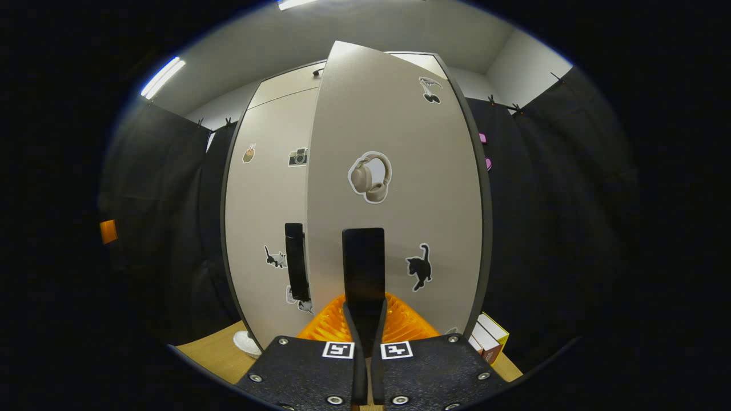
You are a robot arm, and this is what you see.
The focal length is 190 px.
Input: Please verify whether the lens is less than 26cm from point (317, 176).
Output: yes
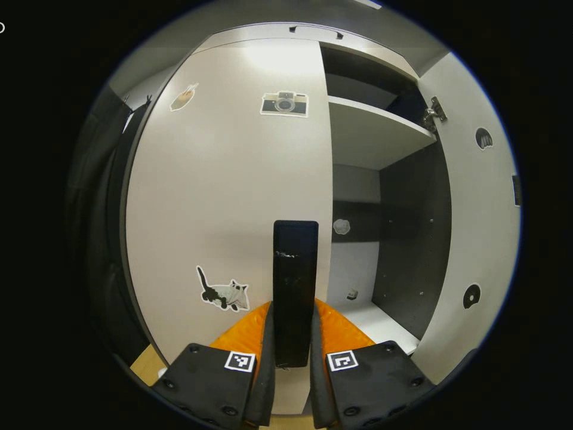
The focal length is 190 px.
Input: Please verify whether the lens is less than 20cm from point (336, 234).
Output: no
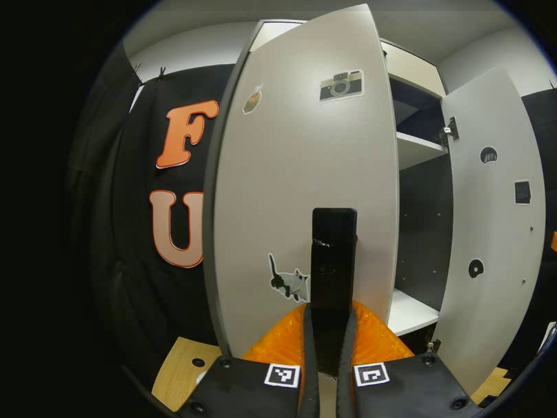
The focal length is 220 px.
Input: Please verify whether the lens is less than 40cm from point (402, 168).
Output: no
